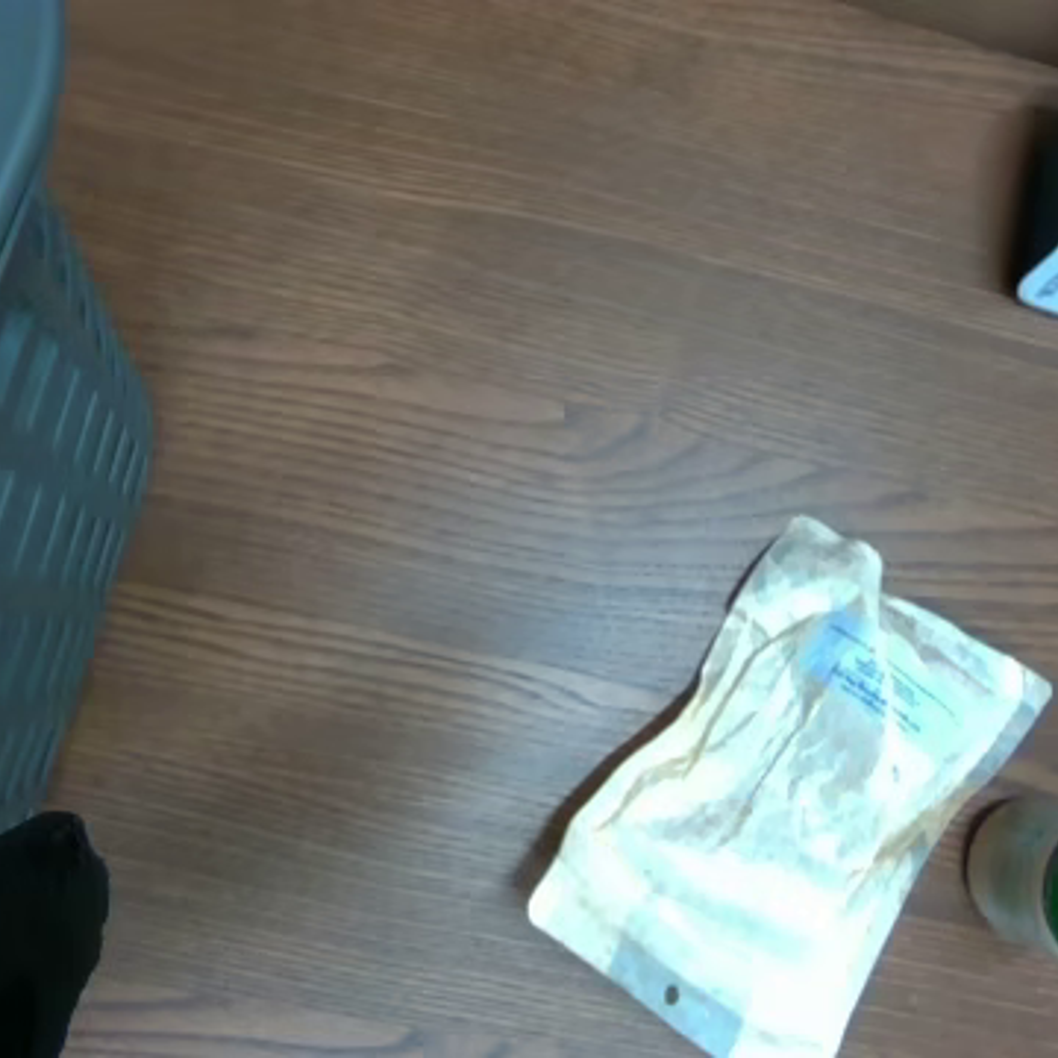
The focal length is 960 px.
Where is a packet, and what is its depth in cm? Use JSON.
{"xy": [750, 841], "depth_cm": 41.5}
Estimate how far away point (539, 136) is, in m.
0.474
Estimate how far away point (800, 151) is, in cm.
49.3
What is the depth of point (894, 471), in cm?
47.6
